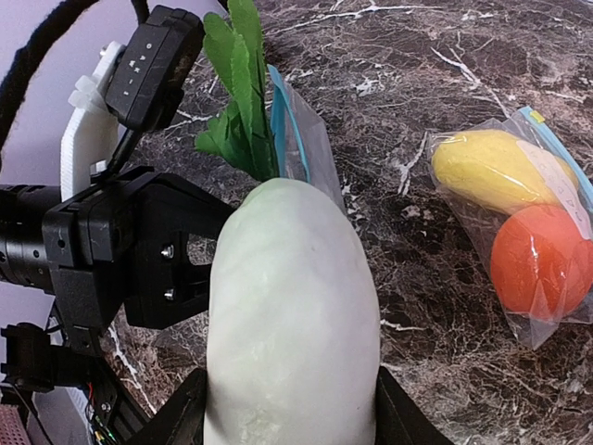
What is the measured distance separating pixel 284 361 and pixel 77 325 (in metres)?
0.088

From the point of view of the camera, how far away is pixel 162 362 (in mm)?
329

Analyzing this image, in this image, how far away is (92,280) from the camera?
0.318 feet

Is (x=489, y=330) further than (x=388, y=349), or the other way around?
(x=388, y=349)

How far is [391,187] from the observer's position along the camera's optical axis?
274 mm

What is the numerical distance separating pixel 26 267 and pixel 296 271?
132 mm

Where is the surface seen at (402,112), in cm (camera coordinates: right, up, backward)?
(11.6, 11.2, -29.4)

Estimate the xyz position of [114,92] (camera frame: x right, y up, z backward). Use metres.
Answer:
(-0.068, 0.051, -0.105)

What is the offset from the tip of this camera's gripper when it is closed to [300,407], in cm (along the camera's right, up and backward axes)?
(0.3, 0.8, 2.7)

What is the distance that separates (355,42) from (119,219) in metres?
0.377

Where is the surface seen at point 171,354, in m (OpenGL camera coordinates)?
(-0.132, -0.150, -0.325)

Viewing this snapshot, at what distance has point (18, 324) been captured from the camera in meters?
0.299

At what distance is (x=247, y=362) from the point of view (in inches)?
2.93

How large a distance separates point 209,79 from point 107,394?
0.509 meters

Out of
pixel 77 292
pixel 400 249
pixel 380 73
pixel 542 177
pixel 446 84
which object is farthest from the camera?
pixel 380 73

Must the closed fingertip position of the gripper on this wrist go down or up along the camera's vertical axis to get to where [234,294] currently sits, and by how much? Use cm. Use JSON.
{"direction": "up", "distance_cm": 3.2}

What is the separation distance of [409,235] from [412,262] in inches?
0.94

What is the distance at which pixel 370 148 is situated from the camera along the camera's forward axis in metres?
0.298

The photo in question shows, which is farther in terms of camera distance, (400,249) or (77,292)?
(400,249)

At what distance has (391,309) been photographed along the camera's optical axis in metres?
0.239

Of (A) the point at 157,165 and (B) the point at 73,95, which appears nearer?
(B) the point at 73,95

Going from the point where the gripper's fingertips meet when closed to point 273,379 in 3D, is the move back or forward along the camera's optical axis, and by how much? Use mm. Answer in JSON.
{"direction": "back", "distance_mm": 23}

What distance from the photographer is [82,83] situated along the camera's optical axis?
0.098 meters

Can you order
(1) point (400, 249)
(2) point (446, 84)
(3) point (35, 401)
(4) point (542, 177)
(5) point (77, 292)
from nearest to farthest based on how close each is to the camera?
(5) point (77, 292), (4) point (542, 177), (1) point (400, 249), (2) point (446, 84), (3) point (35, 401)

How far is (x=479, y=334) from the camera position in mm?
199

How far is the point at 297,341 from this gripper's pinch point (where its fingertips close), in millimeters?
30
